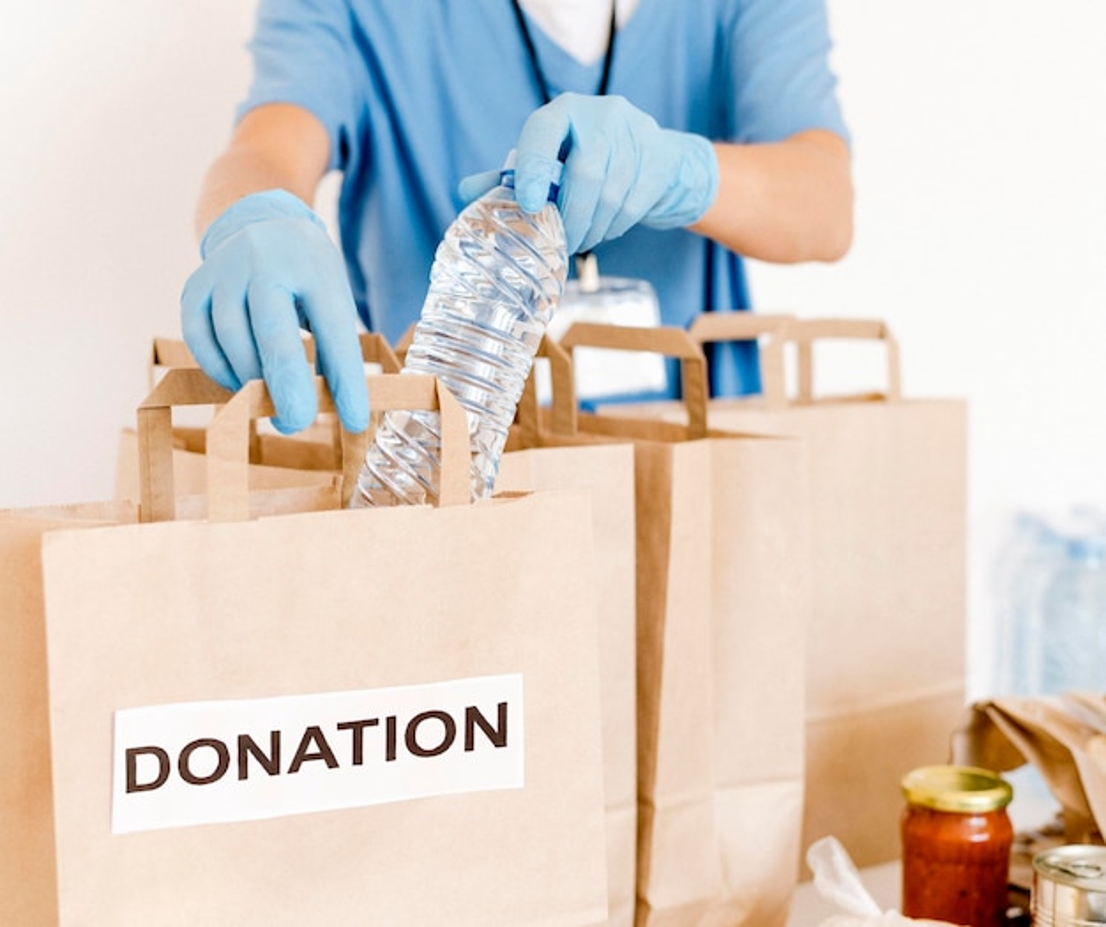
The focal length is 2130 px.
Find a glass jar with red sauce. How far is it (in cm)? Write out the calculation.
Pixel: (956, 844)
Edge pixels: (953, 767), (962, 924)
Size in pixels = √((962 − 953)² + (924 − 767)²) = 157 px
True size ≈ 10.1 cm
Distance = focal length × true size / size in pixels = 2130 × 10.1 / 157 = 137.0 cm
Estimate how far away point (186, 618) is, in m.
1.105
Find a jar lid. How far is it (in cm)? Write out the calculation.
Pixel: (956, 788)
Edge pixels: (903, 784), (1013, 793)
Size in pixels = √((1013 − 903)² + (793 − 784)²) = 110 px
True size ≈ 7.1 cm
Distance = focal length × true size / size in pixels = 2130 × 7.1 / 110 = 137.5 cm
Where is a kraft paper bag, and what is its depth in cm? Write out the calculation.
Pixel: (864, 567)
Edge pixels: (833, 324), (896, 853)
Size in pixels = √((896 − 833)² + (853 − 324)²) = 533 px
True size ≈ 40.0 cm
Distance = focal length × true size / size in pixels = 2130 × 40.0 / 533 = 159.8 cm
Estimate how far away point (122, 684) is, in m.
1.099
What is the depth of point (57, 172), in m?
2.110
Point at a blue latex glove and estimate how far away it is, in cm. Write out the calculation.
Pixel: (608, 170)
Edge pixels: (462, 180), (718, 180)
Size in pixels = 718 − 462 = 256 px
True size ≈ 16.3 cm
Distance = focal length × true size / size in pixels = 2130 × 16.3 / 256 = 135.6 cm
